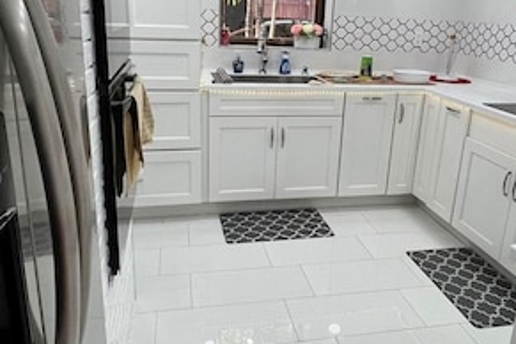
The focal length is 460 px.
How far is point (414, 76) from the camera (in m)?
3.365
